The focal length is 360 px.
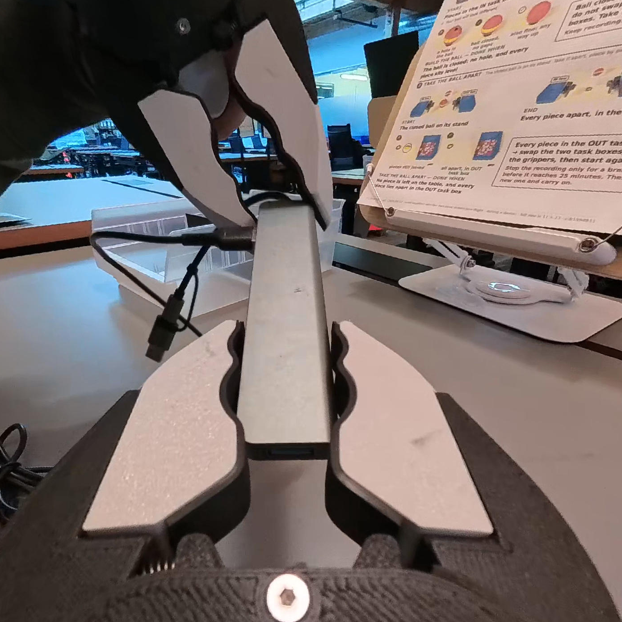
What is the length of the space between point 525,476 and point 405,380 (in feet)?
0.112

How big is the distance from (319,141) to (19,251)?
2.449 ft

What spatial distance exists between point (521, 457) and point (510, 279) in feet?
1.150

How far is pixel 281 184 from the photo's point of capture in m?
3.962

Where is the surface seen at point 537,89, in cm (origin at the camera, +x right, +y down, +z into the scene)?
(20.6, -19.9, 36.8)

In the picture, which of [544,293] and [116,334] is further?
[544,293]

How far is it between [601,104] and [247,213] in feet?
1.076

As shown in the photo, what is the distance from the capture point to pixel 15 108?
21.1 cm

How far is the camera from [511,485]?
0.069 m

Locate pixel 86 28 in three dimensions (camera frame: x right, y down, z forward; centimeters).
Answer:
(-9.6, -11.9, 16.1)

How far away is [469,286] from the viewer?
492 millimetres

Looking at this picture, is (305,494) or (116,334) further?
(116,334)

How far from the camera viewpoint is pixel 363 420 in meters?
0.083

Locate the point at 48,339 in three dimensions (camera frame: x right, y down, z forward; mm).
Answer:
(-277, 32, 359)

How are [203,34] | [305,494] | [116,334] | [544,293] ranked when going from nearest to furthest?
[203,34] < [305,494] < [116,334] < [544,293]

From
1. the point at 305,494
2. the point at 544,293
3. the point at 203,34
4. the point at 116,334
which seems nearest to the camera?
the point at 203,34

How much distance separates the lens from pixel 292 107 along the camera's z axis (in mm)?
182

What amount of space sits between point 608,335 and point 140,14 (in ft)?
1.514

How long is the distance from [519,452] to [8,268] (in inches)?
29.08

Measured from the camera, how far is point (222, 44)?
0.587 ft

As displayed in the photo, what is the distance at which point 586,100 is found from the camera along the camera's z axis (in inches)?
13.38

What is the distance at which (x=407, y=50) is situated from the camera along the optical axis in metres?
1.761
